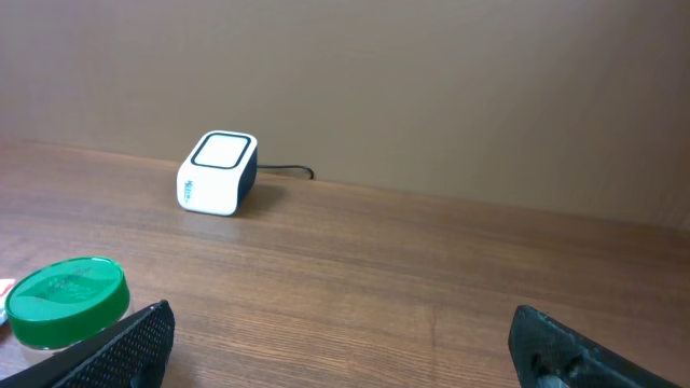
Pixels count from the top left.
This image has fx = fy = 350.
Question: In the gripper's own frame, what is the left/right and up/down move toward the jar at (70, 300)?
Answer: left: 6.9 in and down: 3.3 in

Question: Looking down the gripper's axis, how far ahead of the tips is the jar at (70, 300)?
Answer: about 4.0 in

